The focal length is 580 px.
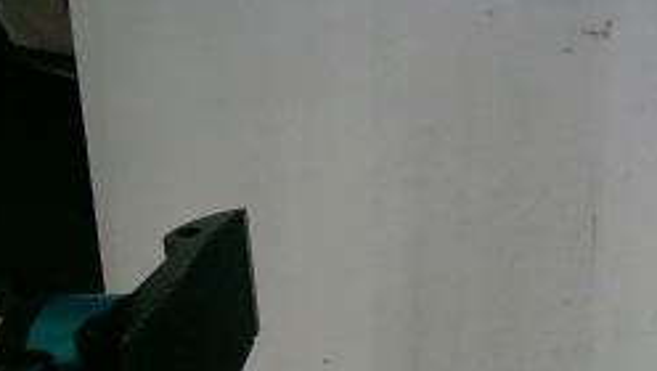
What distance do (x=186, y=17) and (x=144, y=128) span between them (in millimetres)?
53

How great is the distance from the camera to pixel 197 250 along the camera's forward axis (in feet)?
0.293

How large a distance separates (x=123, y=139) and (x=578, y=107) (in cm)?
21.2

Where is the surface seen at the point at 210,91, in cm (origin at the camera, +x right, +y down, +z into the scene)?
(-5.1, -4.2, 27.1)

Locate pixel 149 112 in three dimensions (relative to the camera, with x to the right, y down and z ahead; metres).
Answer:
(-0.078, -0.032, 0.273)

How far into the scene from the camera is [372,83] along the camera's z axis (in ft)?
0.877

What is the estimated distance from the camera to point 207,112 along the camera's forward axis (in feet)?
0.892

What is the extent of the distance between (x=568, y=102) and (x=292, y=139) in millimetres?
132

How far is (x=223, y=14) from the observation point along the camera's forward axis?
267 mm

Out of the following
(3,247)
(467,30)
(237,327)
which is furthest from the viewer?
(3,247)

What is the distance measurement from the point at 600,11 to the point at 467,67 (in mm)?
69

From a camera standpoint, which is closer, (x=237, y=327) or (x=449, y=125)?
(x=237, y=327)

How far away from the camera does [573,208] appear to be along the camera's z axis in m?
0.270

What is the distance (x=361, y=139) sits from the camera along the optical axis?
270 mm

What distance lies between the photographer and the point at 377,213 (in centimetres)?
27.4

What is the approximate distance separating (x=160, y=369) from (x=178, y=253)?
0.067ft

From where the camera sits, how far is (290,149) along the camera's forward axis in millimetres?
272

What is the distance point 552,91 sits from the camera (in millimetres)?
264

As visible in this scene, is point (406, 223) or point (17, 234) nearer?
point (406, 223)

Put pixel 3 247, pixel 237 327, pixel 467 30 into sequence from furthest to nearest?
pixel 3 247
pixel 467 30
pixel 237 327

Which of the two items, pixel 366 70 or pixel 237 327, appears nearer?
pixel 237 327

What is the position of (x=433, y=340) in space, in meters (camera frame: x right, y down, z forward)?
(0.052, 0.077, 0.281)

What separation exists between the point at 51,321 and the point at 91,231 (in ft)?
1.124
